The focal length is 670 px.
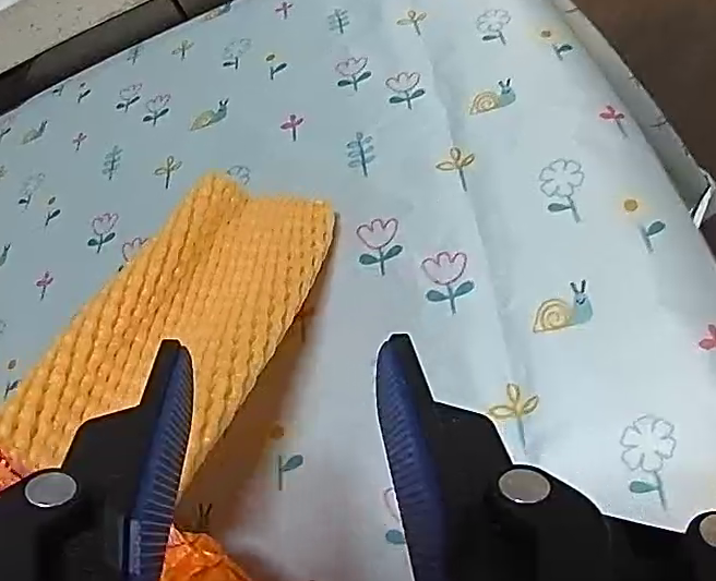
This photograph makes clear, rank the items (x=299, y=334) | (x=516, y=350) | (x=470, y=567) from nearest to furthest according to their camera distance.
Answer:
(x=470, y=567) < (x=516, y=350) < (x=299, y=334)

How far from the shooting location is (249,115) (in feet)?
0.99

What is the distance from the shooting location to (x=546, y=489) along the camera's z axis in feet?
0.27

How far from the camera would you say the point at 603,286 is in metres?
0.20

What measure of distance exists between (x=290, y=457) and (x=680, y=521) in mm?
117

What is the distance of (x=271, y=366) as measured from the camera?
0.23 metres

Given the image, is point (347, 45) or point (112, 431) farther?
point (347, 45)

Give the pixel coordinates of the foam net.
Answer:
(193,313)

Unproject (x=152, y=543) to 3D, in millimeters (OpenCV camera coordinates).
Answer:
(-27, 35, 84)

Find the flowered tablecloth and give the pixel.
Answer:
[499,160]

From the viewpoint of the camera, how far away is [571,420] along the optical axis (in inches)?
7.23

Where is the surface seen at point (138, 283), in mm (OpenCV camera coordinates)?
(-71, -1, 213)

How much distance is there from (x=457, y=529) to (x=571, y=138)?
18.5 cm

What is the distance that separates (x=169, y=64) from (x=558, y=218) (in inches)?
9.44

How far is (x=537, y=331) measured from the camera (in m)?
0.20

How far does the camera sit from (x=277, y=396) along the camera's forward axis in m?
0.22

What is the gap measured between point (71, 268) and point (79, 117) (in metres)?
0.12

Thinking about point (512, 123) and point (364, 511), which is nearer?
point (364, 511)

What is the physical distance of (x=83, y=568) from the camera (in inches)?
2.82
